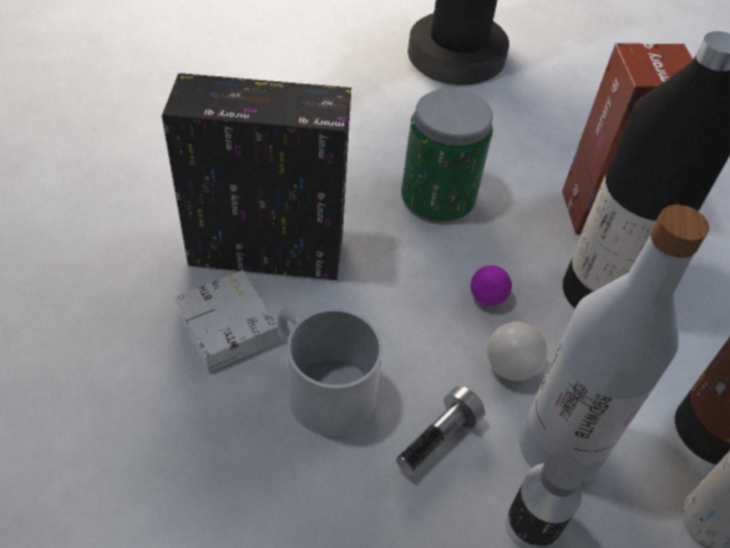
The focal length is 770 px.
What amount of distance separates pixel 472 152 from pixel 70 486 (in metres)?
0.511

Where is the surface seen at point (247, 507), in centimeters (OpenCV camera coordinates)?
(-10.2, 20.2, 66.2)

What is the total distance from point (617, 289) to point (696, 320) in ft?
1.090

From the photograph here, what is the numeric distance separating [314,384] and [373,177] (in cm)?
36.3

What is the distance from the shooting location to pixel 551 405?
635 mm

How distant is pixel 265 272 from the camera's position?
827 mm

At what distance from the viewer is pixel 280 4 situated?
3.855ft

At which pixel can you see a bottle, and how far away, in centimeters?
(545,503), 59.5 centimeters

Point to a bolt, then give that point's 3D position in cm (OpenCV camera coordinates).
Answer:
[442, 427], at (6.9, 13.8, 69.2)

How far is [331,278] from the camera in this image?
826mm

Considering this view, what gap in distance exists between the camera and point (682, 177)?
0.655 metres

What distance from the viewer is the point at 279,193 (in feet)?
2.408

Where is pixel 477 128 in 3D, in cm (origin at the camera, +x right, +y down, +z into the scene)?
(11.7, -15.2, 80.4)

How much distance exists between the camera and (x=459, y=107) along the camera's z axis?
825 millimetres

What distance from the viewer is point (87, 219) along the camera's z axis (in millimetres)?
864

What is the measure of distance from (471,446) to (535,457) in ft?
0.189
